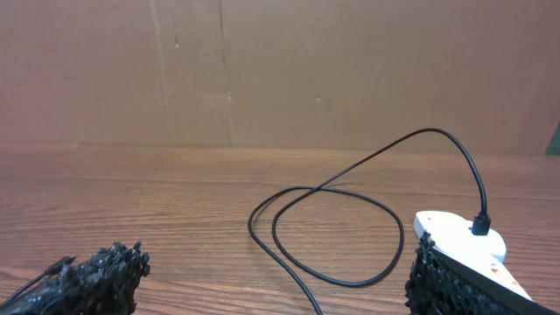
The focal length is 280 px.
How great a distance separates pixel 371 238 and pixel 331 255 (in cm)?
6.4

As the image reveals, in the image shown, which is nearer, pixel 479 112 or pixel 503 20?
pixel 503 20

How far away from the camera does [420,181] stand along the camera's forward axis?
0.498 m

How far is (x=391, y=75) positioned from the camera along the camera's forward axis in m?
0.559

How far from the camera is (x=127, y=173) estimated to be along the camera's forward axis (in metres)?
0.551

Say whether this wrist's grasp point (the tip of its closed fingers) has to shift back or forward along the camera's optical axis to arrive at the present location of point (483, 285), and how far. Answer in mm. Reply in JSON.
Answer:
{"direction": "back", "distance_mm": 28}

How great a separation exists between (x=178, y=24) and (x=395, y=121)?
0.487 meters

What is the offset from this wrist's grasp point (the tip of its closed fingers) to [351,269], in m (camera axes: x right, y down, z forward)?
(0.085, 0.096, 0.231)

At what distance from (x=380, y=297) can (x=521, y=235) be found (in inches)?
9.07

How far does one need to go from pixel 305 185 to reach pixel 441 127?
1.079 ft

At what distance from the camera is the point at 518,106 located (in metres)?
0.555

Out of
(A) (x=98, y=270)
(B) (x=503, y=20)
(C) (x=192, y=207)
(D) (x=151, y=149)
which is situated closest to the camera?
(A) (x=98, y=270)

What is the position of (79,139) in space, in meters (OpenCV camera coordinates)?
(-0.494, -0.041, 0.702)

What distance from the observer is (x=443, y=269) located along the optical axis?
0.078 meters

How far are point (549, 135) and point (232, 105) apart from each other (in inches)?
25.79

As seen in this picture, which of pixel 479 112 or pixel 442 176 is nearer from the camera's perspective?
pixel 442 176

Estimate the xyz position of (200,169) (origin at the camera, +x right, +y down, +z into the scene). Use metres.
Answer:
(-0.151, 0.026, 0.560)

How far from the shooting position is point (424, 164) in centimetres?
56.1

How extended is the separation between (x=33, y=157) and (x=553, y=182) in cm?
103.5

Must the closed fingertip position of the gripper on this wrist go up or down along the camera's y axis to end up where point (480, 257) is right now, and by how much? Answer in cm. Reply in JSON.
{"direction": "down", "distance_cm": 6.5}

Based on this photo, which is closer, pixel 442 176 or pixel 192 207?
pixel 192 207

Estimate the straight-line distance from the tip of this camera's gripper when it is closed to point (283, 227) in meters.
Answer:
0.310

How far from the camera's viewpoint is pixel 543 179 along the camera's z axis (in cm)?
49.6

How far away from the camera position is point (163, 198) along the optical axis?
47.0 cm

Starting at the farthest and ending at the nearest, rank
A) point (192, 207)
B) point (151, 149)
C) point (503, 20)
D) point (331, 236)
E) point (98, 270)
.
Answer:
point (151, 149), point (503, 20), point (192, 207), point (331, 236), point (98, 270)

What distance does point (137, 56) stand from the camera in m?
0.602

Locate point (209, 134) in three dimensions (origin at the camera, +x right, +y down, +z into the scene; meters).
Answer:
(-0.157, -0.050, 0.656)
